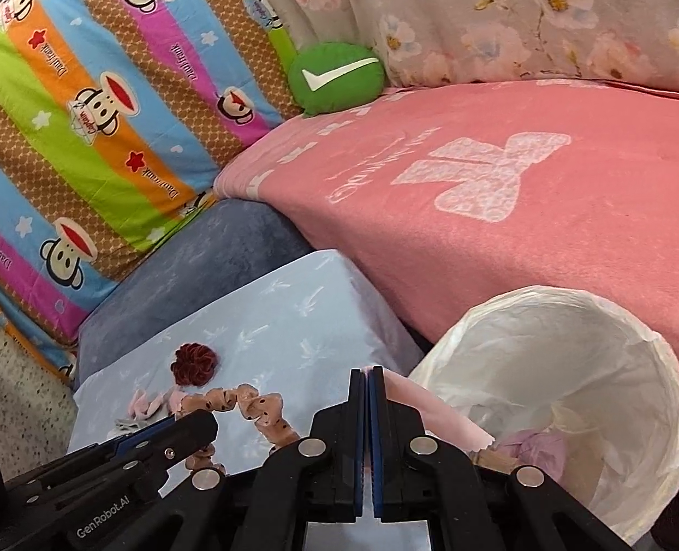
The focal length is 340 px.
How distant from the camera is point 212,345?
0.473m

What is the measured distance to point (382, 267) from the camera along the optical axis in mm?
526

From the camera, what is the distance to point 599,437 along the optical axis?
10.79 inches

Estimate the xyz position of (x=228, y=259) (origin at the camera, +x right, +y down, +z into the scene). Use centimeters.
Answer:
(-26.8, -4.1, 79.1)

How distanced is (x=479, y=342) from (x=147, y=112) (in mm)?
1072

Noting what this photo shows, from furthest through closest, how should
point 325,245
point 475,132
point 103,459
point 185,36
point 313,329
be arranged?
point 185,36 → point 325,245 → point 475,132 → point 313,329 → point 103,459

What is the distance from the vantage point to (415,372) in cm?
27.7

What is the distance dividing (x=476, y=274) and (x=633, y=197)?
226 millimetres

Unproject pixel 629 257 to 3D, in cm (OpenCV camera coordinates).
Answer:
(27.3, -2.4, 23.4)

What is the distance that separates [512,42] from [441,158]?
531 mm

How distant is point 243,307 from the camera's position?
51.2cm

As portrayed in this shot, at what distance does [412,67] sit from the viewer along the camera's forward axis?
967 mm

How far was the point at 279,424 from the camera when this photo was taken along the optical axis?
0.530 feet

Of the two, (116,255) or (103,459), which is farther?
(116,255)

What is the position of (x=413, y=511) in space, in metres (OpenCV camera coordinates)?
(0.016, 0.054, 0.062)

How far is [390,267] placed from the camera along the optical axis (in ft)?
1.663

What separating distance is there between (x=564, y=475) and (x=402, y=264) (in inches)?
14.09

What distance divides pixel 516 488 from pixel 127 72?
1.179m

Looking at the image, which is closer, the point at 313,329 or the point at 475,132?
the point at 313,329

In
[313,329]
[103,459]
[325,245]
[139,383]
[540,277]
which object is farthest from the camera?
[325,245]

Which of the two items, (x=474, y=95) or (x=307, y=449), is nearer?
(x=307, y=449)

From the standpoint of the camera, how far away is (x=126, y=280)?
951mm
